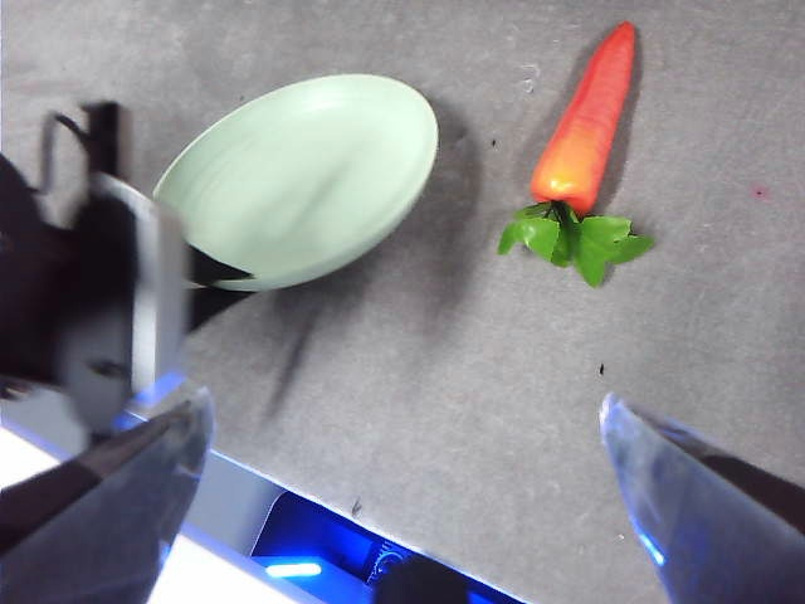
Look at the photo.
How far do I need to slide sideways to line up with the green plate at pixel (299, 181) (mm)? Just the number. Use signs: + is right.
-78

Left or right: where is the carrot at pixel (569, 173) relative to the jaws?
right

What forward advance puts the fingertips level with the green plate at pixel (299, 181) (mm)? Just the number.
283

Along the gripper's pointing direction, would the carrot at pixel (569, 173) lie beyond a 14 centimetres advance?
yes

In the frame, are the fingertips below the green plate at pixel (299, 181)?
yes

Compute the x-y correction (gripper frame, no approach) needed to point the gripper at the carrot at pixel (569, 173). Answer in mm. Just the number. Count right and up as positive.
88, 24

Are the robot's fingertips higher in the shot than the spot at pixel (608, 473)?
yes

